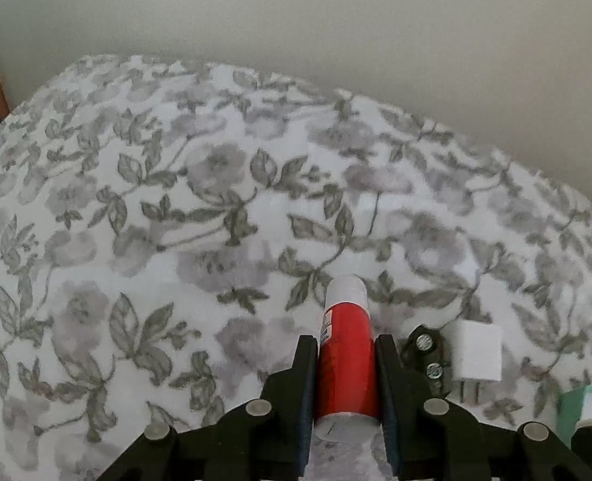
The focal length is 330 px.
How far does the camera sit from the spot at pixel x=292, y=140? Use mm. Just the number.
337
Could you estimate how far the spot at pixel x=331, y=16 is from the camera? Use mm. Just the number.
355
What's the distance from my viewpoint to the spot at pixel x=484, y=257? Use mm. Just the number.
249
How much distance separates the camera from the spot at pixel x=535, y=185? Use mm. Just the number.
321
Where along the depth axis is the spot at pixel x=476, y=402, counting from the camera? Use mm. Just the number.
192
